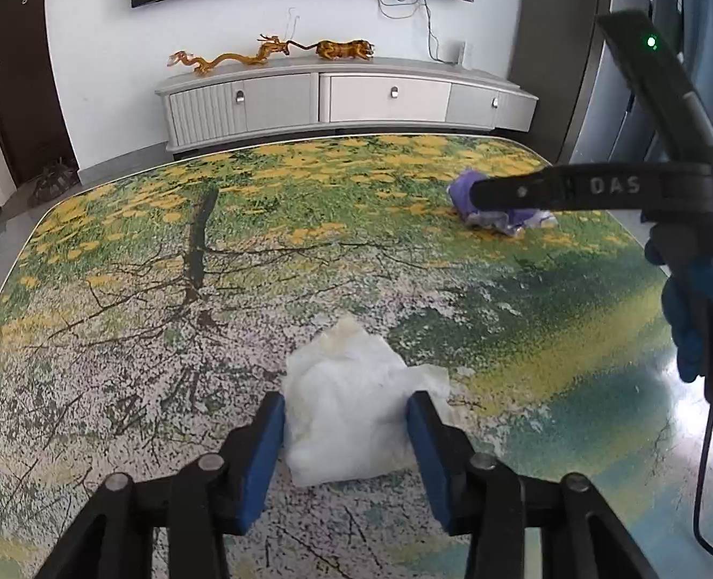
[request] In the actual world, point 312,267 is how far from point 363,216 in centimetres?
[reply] Around 6.1 cm
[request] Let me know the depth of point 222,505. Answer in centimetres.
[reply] Around 6.0 cm
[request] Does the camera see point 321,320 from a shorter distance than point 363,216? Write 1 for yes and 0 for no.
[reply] 1
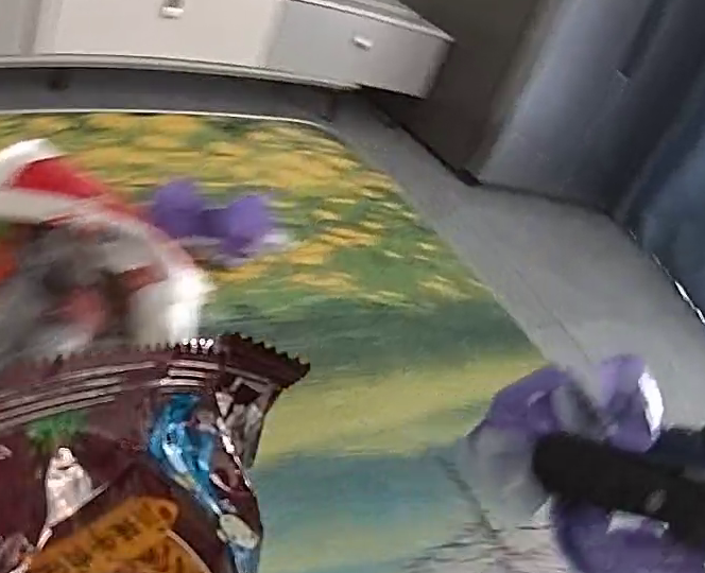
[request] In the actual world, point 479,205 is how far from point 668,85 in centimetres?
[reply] Around 91.2 cm
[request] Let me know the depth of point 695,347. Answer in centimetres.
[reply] Around 186.0 cm
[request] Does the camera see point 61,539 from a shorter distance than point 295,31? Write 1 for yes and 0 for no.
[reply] 1
